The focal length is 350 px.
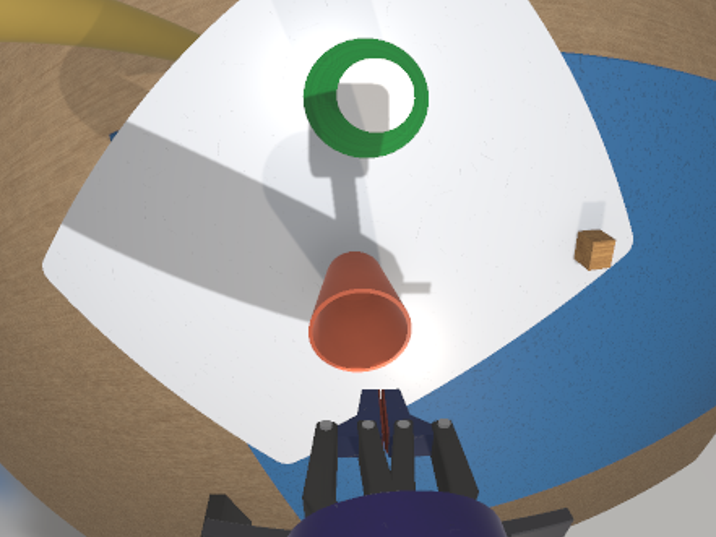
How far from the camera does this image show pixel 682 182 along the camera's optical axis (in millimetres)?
285

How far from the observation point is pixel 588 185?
0.285 meters

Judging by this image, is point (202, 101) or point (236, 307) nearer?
point (202, 101)

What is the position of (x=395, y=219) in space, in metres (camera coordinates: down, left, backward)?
(-0.041, -0.031, -0.293)

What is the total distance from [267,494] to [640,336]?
2393mm

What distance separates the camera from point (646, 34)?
891mm

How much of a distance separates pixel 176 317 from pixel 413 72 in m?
0.306

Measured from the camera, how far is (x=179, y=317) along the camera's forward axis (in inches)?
12.70

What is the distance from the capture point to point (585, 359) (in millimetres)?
388

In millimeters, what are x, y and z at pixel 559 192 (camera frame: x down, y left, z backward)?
(-72, -186, -287)

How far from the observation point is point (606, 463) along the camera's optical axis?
0.549 metres

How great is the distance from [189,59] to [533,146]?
0.291 meters

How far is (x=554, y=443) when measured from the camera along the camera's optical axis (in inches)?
18.66

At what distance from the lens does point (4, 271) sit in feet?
3.850

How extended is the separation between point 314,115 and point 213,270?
0.640 feet

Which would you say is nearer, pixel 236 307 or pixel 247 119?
pixel 247 119

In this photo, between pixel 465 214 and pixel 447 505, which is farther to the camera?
pixel 465 214

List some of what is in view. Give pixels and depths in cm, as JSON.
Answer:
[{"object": "block", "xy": [595, 249], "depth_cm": 28.1}, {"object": "bottle", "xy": [366, 98], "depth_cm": 12.5}, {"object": "cup", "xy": [358, 318], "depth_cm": 30.0}]
